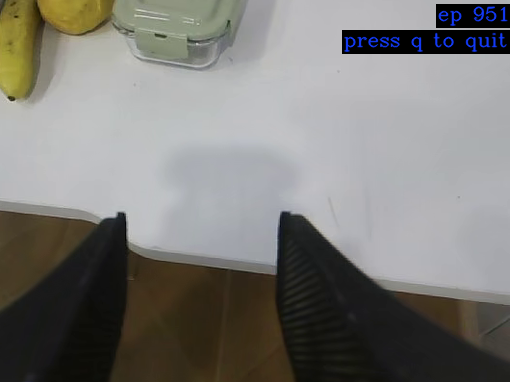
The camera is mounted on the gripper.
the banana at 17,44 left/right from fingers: left: 0.15 m
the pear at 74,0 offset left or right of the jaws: left: 0.11 m
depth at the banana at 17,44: 0.42 m
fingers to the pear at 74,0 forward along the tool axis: 0.36 m
